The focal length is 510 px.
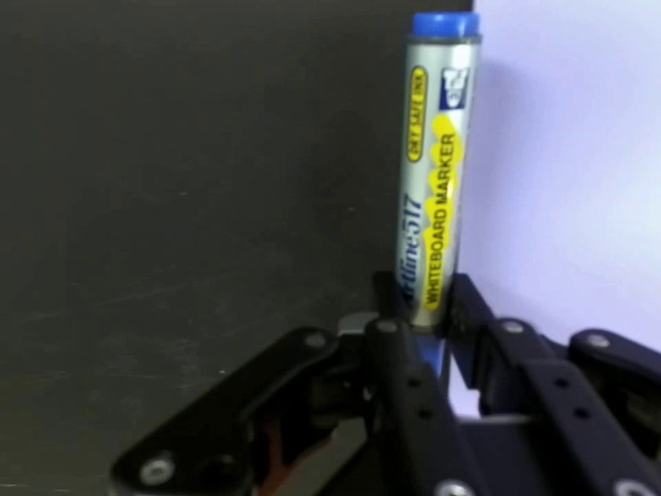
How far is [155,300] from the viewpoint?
8.84 inches

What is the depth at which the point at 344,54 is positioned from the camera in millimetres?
166

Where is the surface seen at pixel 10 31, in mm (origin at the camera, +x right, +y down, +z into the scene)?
(-111, -75, 176)

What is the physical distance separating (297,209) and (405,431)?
0.123 metres

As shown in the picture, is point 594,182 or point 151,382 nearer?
point 594,182

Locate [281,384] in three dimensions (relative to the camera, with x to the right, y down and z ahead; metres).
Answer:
(-0.010, 0.028, 0.103)

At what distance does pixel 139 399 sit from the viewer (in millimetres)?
257

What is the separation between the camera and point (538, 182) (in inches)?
6.99

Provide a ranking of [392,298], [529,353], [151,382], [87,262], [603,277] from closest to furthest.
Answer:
1. [529,353]
2. [392,298]
3. [603,277]
4. [87,262]
5. [151,382]

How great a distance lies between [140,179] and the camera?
19.7 centimetres

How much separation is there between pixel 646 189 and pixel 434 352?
0.307 ft

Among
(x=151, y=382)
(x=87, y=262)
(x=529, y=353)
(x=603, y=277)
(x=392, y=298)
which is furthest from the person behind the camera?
(x=151, y=382)

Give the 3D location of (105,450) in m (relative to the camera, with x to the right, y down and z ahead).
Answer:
(-0.124, 0.112, 0.279)

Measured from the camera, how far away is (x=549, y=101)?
16.4cm

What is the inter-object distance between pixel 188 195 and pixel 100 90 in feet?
0.156

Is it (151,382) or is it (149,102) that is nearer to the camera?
(149,102)

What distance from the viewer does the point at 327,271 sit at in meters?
0.206

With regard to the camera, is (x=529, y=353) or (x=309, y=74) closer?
(x=529, y=353)

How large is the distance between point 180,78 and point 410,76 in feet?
0.284

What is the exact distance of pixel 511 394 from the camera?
0.359 ft

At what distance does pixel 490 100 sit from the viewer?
167 millimetres

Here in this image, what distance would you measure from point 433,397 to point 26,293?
0.211 metres

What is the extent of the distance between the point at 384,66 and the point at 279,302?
0.105 m
